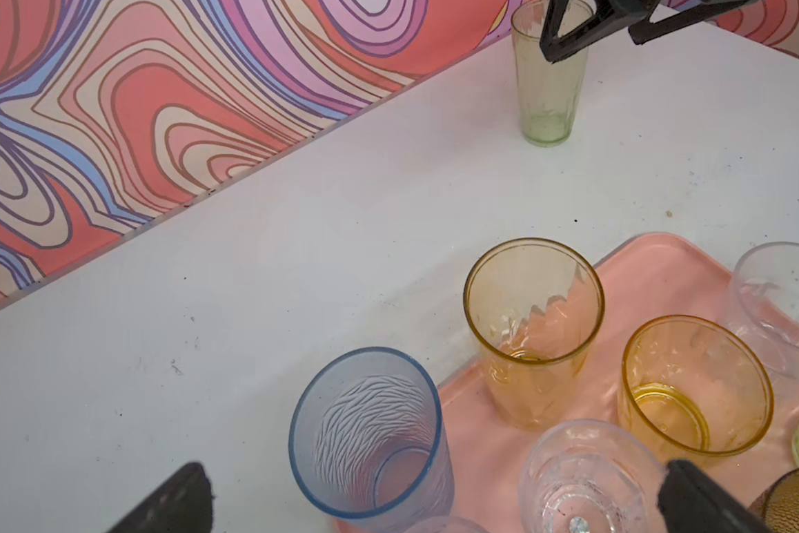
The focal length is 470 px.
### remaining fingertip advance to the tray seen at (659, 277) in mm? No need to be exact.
Approximately 301 millimeters.

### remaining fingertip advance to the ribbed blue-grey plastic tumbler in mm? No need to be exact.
Approximately 156 millimeters.

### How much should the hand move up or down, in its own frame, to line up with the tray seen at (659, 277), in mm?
144 millimeters down.

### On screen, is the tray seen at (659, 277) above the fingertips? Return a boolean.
True.

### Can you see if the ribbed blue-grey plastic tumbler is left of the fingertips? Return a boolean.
True

